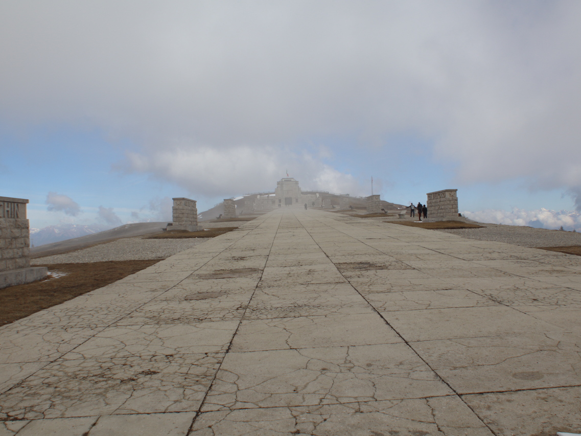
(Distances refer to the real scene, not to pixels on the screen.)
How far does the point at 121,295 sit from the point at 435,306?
219 inches

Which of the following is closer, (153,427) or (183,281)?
(153,427)

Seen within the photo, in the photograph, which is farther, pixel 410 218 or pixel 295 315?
pixel 410 218

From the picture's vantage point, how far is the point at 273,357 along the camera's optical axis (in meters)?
3.57

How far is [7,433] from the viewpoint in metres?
2.54

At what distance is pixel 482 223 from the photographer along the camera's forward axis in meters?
21.8

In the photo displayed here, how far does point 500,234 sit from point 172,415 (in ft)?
52.1

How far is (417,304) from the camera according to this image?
17.2ft

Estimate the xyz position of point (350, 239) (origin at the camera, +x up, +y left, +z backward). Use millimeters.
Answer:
(-871, -2411, -13853)

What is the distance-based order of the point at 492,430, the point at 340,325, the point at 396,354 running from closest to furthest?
1. the point at 492,430
2. the point at 396,354
3. the point at 340,325

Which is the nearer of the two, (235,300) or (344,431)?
(344,431)

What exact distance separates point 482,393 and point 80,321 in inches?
206

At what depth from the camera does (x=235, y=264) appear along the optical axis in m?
9.49

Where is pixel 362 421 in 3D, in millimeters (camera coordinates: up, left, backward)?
(-1462, -517, -2485)

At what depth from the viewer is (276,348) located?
3801mm

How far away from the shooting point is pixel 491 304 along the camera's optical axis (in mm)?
5142

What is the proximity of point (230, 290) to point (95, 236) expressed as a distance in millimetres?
53031

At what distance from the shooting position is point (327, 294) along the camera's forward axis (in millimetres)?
6015

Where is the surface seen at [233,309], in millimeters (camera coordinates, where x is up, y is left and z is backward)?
(-1431, 885, -5396)

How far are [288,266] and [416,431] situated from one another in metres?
6.50

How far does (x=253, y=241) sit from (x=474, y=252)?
825 centimetres

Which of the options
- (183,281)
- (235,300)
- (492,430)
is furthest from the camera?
(183,281)

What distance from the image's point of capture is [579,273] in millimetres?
7152
